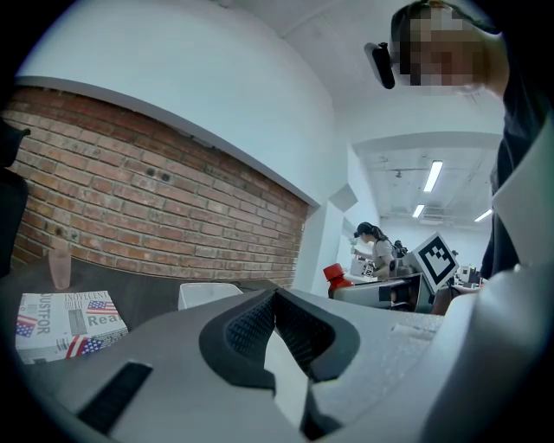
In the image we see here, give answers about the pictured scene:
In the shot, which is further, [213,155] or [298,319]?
[213,155]

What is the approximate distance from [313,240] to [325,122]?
50.73 inches

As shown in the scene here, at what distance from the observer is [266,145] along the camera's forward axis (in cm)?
67.5

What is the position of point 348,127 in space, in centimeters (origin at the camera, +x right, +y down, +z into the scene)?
(81.5, -108.6, 118.5)

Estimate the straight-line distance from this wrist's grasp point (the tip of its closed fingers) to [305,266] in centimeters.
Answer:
106.7

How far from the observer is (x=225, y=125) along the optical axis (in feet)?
1.662

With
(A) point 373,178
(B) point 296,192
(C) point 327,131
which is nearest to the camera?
(B) point 296,192

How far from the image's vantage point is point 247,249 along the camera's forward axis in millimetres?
796

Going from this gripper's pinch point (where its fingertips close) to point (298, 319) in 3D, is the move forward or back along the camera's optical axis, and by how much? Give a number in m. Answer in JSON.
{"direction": "back", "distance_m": 0.035}

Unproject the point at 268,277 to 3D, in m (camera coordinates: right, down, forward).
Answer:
(-0.061, 0.409, 0.929)

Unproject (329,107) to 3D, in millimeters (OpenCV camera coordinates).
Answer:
(668, -1469, 1278)

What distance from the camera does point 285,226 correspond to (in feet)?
3.359

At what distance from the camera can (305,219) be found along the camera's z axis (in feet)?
3.952

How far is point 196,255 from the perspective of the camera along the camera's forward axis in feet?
1.931

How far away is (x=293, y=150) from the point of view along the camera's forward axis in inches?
32.66

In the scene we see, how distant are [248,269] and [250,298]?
77.3cm

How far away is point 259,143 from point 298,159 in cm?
33.6

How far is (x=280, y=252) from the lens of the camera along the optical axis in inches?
39.24

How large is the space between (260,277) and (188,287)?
58.3cm

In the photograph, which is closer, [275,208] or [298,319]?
[298,319]

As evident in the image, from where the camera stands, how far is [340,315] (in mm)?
62

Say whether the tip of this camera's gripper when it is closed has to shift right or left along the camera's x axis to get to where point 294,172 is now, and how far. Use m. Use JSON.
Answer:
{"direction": "right", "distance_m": 0.114}

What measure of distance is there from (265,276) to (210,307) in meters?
0.904

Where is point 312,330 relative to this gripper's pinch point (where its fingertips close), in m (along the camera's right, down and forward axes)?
(0.013, 0.010, -0.048)

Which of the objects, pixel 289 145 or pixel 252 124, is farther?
pixel 289 145

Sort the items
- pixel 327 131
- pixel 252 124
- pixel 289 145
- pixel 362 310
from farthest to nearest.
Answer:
pixel 327 131 > pixel 289 145 > pixel 252 124 > pixel 362 310

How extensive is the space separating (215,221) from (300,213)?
74.2 cm
